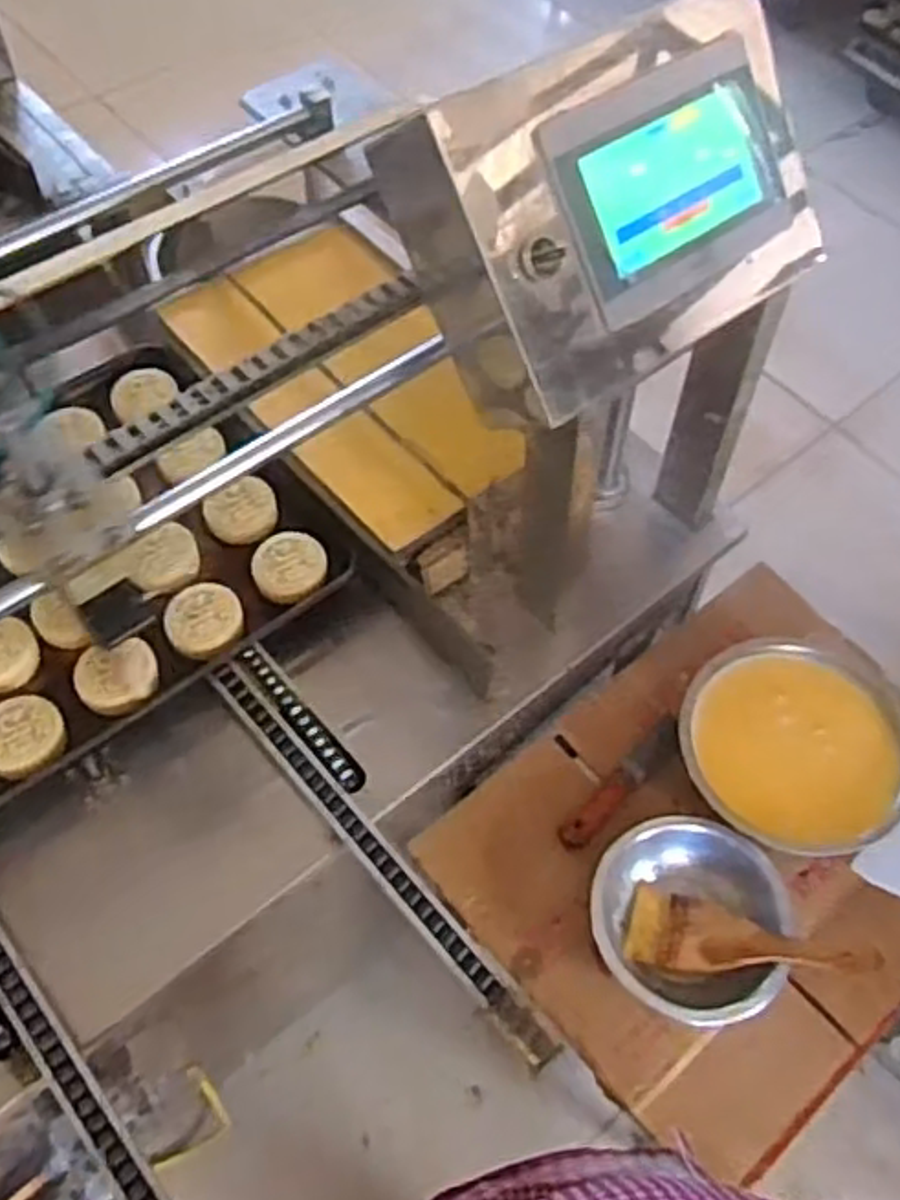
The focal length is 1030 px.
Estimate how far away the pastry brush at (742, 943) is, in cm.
95.0
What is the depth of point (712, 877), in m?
0.946
